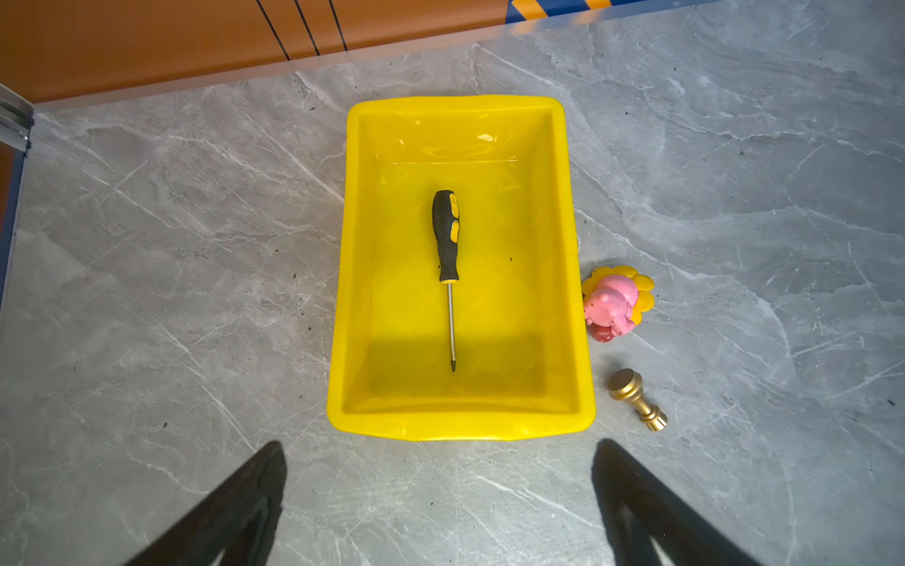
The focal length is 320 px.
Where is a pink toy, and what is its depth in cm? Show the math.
Location: (611, 301)
Endpoints: (611, 275), (611, 338)
Span in pixels = 338 - 275 = 63 px
Physical span ≈ 5.1 cm
Depth = focal length × physical span / span in pixels = 320 × 5.1 / 63 = 25.9 cm
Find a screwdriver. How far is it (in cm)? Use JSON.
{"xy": [444, 219], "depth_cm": 29.0}
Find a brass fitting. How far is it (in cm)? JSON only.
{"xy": [623, 386], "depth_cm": 26.0}
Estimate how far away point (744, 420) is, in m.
0.274
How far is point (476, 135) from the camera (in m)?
0.291
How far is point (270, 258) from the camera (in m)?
0.318
